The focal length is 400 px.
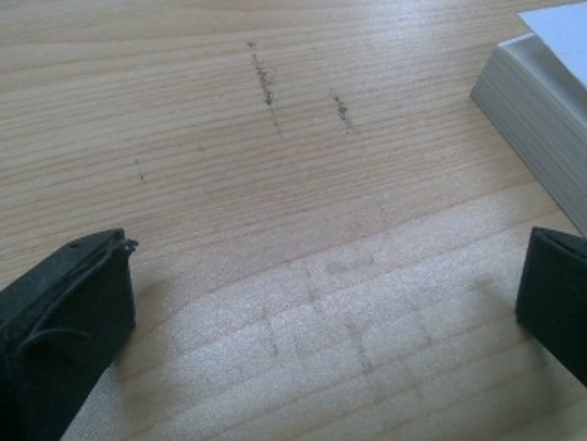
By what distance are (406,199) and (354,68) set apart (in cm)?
5.1

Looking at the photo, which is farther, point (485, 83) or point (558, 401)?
point (485, 83)

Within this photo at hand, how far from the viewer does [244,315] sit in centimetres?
9.7

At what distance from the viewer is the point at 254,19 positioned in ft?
0.47

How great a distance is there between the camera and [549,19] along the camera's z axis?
0.11 m

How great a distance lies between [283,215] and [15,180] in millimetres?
79

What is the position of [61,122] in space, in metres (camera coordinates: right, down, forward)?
(-0.073, -0.031, 0.123)

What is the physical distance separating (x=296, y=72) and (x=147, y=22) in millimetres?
60

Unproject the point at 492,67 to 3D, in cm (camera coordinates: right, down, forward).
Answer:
(5.8, -4.5, 11.7)

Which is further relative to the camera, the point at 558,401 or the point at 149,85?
the point at 149,85

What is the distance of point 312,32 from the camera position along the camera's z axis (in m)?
0.14

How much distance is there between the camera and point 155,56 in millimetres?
136

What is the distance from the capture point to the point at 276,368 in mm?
92

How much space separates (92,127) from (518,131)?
0.13m

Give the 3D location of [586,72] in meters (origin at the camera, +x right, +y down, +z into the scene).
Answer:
(0.072, -0.036, 0.099)

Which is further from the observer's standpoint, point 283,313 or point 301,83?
point 301,83

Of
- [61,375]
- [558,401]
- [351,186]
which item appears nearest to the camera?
[61,375]

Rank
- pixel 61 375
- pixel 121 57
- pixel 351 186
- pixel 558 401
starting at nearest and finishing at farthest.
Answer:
pixel 61 375 → pixel 558 401 → pixel 351 186 → pixel 121 57

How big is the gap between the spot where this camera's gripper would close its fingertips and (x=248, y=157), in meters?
0.03

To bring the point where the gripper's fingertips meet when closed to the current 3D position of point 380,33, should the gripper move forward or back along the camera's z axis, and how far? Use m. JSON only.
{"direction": "forward", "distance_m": 0.028}

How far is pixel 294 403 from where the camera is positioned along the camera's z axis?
0.09 metres

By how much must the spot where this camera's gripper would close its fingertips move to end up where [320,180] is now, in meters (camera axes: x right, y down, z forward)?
(0.001, -0.019, 0.000)

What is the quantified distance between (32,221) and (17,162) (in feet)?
0.07

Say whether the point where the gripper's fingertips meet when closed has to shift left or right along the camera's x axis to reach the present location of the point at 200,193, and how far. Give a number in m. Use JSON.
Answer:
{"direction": "left", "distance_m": 0.033}

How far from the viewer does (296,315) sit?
97 millimetres

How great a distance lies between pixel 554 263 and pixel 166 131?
4.15 inches

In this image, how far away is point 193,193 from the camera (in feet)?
0.37
